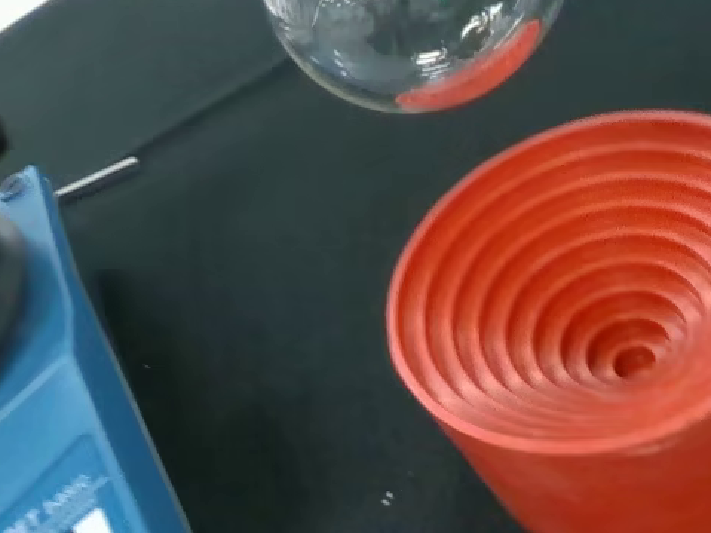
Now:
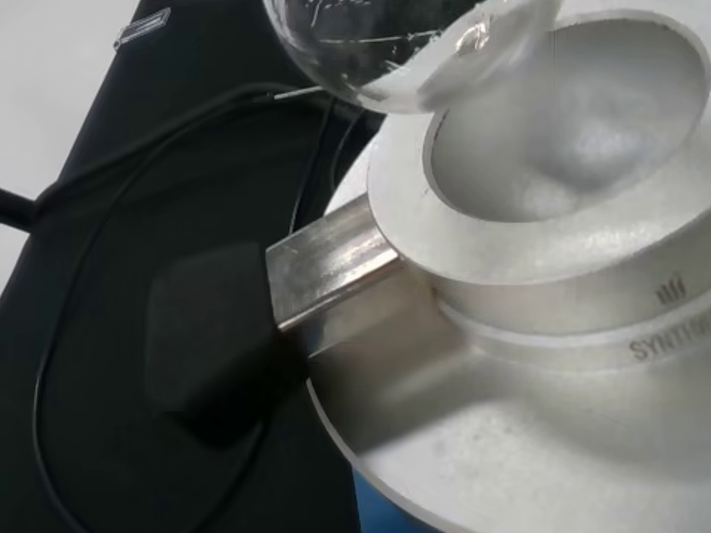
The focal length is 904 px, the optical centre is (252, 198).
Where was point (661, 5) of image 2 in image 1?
out of view
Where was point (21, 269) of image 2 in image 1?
out of view
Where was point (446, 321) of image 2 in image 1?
out of view
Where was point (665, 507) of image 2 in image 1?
out of view
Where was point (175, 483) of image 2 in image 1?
out of view
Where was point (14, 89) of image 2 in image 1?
out of view
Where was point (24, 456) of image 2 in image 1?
out of view
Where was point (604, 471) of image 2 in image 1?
out of view
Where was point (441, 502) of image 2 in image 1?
out of view
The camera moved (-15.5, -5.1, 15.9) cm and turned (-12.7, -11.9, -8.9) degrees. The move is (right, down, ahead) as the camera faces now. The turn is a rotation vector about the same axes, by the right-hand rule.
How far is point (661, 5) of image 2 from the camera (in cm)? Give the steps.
Same point in image 1: out of view, so can't triangulate
Depth ≈ 16.9 cm
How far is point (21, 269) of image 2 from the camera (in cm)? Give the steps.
Same point in image 1: out of view, so can't triangulate
Depth ≈ 50.5 cm
